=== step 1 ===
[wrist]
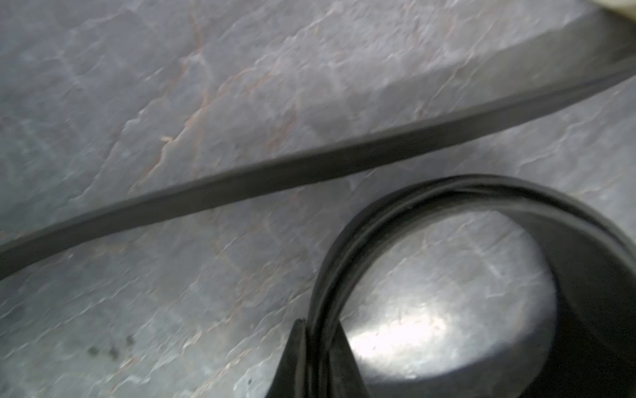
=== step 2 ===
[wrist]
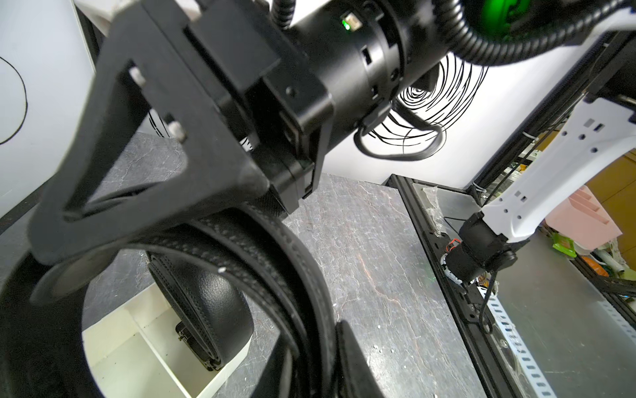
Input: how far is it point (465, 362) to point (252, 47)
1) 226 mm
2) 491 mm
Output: 2) 491 mm
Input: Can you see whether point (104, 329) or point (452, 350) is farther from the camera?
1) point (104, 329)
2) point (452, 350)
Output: 2) point (452, 350)
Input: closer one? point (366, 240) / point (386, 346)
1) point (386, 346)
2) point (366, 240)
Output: 1) point (386, 346)
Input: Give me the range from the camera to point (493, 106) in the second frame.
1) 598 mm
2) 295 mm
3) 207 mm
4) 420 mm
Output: 1) 598 mm
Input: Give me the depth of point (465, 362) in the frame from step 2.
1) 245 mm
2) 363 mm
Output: 2) 363 mm
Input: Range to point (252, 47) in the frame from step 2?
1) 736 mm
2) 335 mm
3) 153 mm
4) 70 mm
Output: 4) 70 mm
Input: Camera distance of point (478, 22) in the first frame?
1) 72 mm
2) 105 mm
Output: 2) 105 mm
